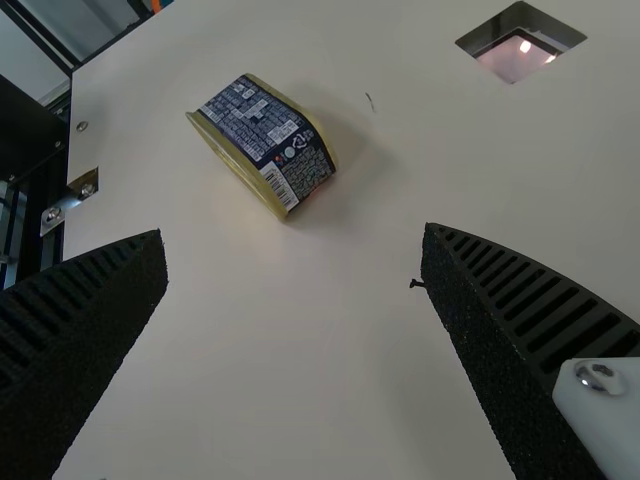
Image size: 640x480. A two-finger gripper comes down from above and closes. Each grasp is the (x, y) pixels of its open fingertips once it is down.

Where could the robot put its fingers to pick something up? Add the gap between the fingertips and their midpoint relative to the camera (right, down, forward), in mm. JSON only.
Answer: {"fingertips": [[225, 181], [308, 107]], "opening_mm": 74, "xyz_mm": [-35, -63, 260]}

